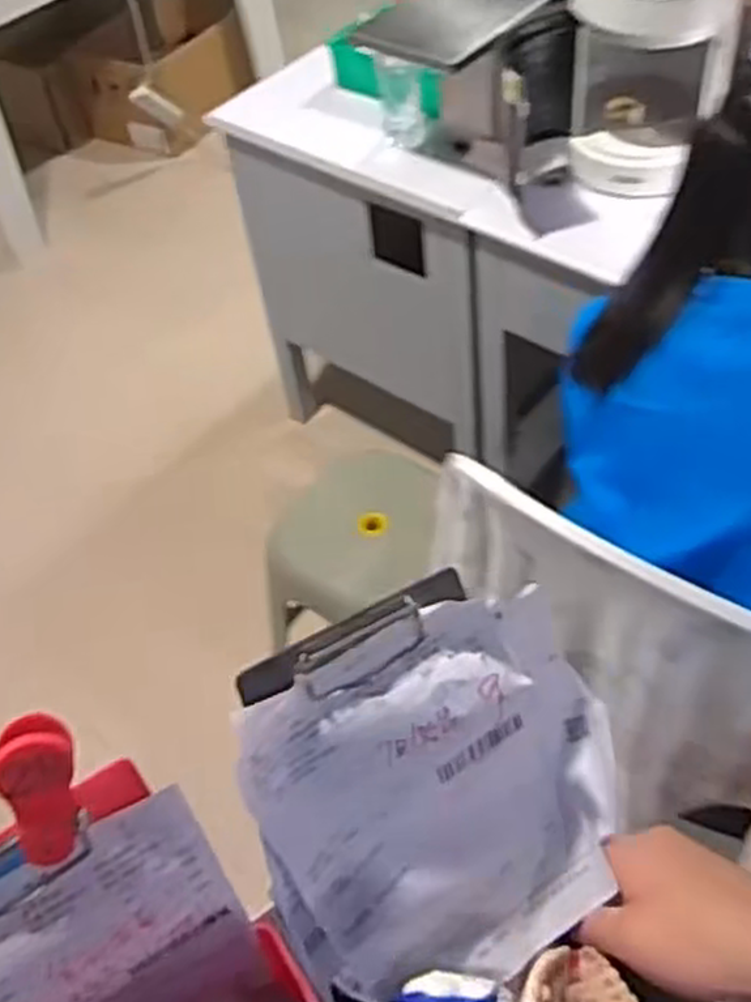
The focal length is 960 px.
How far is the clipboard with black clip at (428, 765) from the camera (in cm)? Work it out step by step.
Edge pixels: (390, 600), (388, 1001)
Actual span ≈ 20.0 cm
Span in pixels = sqrt((390 - 388)^2 + (1001 - 600)^2) = 401 px
Depth = focal length * actual span / span in pixels = 960 * 20.0 / 401 = 47.9 cm
